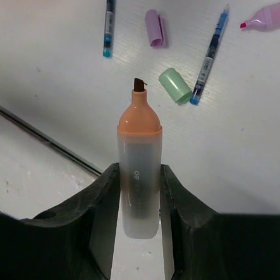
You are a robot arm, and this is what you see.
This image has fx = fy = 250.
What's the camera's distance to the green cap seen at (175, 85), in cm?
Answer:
approx. 29.7 cm
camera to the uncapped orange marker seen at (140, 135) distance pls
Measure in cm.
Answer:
approx. 12.6 cm
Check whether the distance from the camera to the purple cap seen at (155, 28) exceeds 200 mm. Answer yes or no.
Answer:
yes
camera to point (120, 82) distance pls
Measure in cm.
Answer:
approx. 33.7 cm
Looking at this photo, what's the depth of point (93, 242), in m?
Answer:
approx. 0.076 m
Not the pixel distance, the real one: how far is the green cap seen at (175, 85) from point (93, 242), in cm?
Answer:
approx. 24.8 cm
